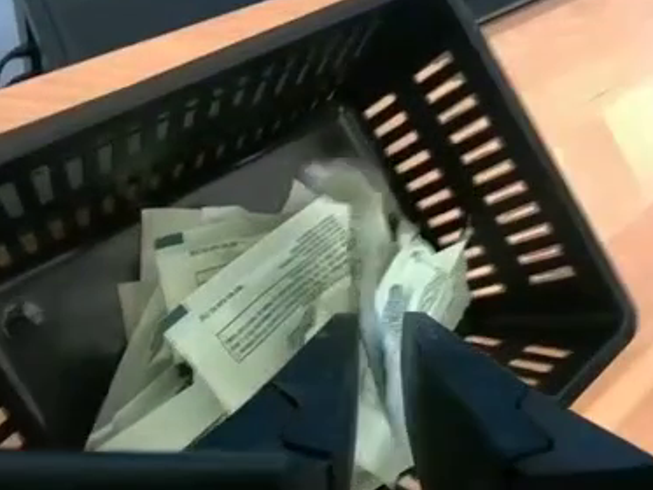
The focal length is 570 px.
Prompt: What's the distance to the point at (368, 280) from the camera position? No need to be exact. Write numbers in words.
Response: five inches

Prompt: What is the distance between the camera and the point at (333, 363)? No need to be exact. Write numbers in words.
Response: three inches

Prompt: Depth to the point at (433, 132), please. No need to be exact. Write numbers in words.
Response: seven inches

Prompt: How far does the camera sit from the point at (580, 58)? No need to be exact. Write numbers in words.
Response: ten inches

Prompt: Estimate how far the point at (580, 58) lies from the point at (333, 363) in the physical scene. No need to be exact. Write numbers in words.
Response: nine inches

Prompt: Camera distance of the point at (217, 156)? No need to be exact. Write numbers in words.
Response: six inches

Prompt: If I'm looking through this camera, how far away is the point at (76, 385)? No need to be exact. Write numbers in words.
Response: six inches

